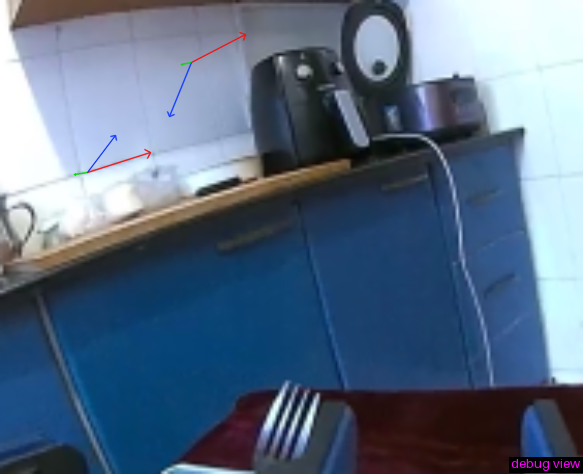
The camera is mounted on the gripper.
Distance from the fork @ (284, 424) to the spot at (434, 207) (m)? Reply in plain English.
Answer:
Best guess: 1.02 meters.
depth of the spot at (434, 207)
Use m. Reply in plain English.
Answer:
1.19 meters from the camera.
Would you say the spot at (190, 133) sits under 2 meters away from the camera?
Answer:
Yes
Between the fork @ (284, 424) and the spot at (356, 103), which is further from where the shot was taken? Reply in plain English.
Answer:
Probably the spot at (356, 103).
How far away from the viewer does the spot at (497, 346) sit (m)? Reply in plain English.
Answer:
Around 1.34 meters.
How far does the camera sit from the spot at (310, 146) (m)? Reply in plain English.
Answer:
Around 1.22 meters.
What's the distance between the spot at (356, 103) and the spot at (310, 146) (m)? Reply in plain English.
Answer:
Looks like 0.14 meters.
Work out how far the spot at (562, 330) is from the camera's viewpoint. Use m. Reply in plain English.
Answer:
That's 1.46 meters.
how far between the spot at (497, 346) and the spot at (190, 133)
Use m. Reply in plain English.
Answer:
They're about 0.97 meters apart.
